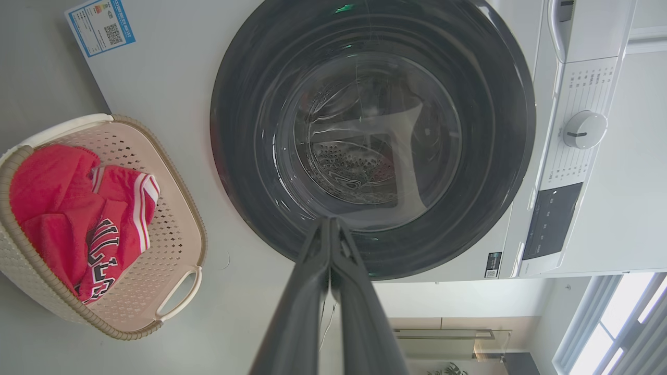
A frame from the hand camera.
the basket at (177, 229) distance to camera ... 17.5 in
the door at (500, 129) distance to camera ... 13.2 in
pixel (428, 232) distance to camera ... 16.7 in
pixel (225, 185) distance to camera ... 15.6 in
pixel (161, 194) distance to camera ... 16.5 in
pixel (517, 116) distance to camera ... 12.8 in
